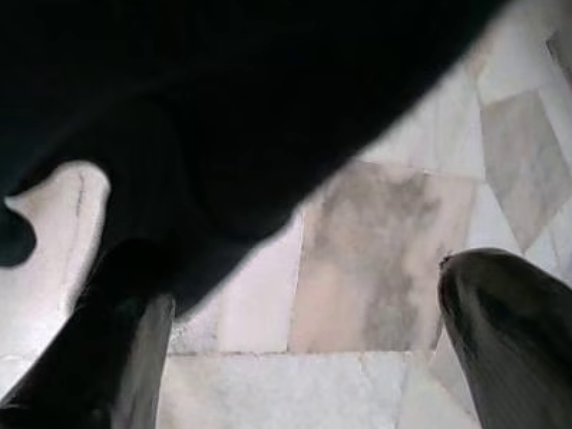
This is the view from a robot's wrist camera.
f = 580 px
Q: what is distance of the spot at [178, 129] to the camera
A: Approximately 8.5 cm
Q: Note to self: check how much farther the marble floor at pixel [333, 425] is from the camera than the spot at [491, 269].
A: Approximately 77.6 cm
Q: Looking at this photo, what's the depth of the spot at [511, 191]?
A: Approximately 117.6 cm
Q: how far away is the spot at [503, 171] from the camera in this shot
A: Approximately 117.4 cm
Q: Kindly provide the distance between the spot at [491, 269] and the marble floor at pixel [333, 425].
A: Approximately 83.4 cm
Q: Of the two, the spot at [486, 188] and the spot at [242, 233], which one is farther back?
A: The spot at [486, 188]
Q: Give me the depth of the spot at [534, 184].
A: Approximately 122.0 cm
